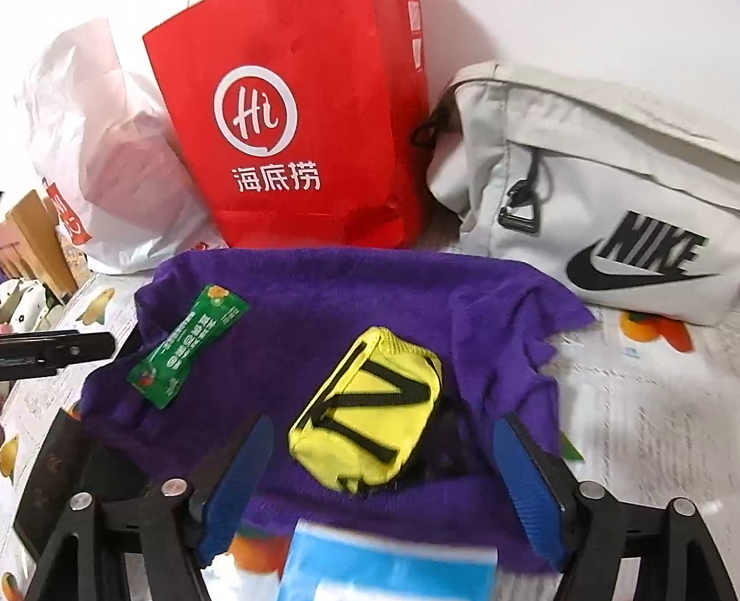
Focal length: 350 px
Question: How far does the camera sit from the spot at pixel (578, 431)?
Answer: 19.2 cm.

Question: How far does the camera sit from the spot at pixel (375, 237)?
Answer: 31.0 cm.

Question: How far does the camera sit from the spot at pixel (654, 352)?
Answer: 21.9 cm.

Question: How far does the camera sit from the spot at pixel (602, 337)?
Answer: 23.8 cm.

